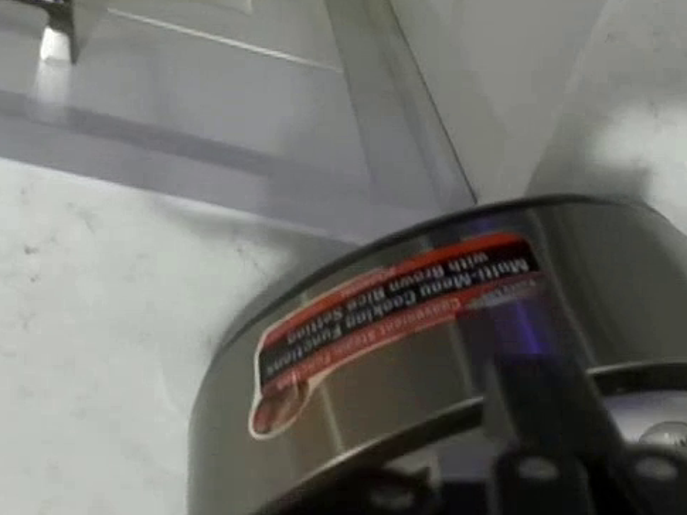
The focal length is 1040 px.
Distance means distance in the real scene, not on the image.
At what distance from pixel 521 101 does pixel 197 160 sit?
138mm

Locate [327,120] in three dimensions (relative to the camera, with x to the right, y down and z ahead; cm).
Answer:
(-0.8, -7.1, 54.3)

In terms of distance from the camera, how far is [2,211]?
1.221 ft

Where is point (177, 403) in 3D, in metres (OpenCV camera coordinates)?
(-0.068, 0.060, 0.424)

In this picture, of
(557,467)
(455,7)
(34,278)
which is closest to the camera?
(557,467)

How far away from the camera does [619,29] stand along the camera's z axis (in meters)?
0.365

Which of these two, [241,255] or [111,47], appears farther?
[111,47]

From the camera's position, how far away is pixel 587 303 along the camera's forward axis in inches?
11.79

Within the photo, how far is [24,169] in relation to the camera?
0.365 meters

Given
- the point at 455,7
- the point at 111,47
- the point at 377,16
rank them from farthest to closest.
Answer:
the point at 377,16 → the point at 455,7 → the point at 111,47

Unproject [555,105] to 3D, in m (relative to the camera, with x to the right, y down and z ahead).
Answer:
(0.077, -0.055, 0.382)

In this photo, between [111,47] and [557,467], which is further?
[111,47]

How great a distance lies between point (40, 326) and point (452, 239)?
0.166 meters

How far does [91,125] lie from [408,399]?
0.225 meters

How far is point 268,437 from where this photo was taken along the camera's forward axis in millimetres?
301

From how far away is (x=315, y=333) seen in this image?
12.93 inches

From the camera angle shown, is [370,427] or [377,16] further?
[377,16]

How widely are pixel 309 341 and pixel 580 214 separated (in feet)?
0.322

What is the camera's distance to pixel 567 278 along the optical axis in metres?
0.311

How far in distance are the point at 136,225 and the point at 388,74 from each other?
11.58 inches

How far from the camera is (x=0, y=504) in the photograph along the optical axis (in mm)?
441

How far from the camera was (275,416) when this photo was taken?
307mm

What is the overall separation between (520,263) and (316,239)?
0.097 metres
